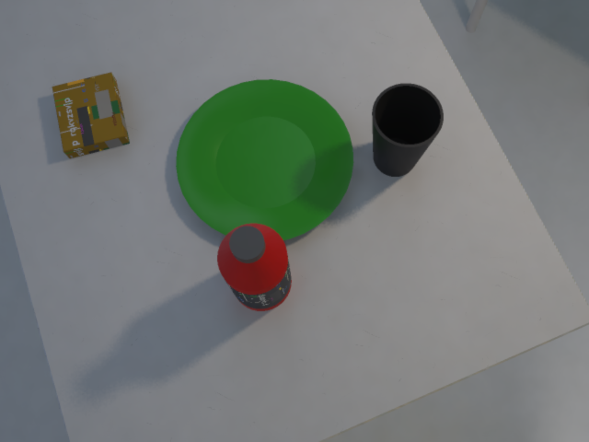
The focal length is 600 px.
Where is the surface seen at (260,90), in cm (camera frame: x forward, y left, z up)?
(72.7, 4.0, 15.6)

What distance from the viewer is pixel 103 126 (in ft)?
2.33

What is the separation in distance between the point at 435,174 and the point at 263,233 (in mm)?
254

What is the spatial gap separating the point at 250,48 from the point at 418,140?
0.802ft

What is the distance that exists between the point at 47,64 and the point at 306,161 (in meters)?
0.35

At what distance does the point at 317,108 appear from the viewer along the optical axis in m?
0.72

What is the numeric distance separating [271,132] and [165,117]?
0.13 meters

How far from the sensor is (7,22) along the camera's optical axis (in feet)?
2.56

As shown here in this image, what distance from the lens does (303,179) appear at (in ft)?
2.30

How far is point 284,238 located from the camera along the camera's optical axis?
66.7 cm

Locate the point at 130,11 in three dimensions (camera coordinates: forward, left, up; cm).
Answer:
(78.2, 21.1, 26.9)

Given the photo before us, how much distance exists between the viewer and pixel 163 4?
0.78 m

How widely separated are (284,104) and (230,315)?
0.26 meters

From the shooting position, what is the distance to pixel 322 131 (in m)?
0.71

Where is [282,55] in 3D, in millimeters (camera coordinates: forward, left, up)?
(756, 14, 207)

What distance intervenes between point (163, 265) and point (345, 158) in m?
0.24

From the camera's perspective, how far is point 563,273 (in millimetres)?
660

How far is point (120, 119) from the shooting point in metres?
0.71
